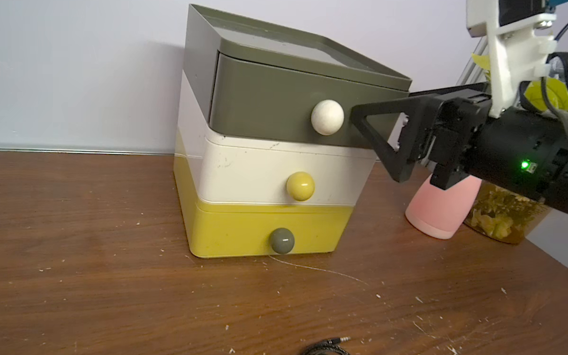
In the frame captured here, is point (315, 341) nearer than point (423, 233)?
Yes

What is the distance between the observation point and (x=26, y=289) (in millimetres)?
261

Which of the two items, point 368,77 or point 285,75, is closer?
point 285,75

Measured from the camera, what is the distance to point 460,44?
2.461 feet

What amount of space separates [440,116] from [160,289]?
28.9 centimetres

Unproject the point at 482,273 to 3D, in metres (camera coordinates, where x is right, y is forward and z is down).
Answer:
(0.298, 0.510, 0.138)

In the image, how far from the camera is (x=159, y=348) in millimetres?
255

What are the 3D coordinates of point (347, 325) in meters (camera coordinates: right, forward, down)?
(0.066, 0.341, 0.150)

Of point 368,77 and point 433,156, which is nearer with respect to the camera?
point 433,156

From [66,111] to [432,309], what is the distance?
1.853ft

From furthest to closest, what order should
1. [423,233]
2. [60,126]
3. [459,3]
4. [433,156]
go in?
1. [459,3]
2. [423,233]
3. [60,126]
4. [433,156]

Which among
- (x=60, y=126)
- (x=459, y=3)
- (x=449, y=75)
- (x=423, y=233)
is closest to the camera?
(x=60, y=126)

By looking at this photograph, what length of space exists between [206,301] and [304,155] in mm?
171

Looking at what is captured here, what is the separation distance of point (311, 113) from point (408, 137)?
0.289 feet

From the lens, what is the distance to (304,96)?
29.7cm

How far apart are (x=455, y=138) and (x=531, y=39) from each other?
0.080 m

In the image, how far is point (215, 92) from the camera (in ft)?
0.903

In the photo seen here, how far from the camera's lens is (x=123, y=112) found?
492 millimetres

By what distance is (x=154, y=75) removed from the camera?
0.489 metres

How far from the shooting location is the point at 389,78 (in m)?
0.326

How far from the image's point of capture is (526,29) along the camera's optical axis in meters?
0.256

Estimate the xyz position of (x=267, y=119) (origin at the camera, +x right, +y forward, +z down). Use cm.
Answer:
(-1.6, 29.6, -4.8)

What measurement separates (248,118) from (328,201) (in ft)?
0.481
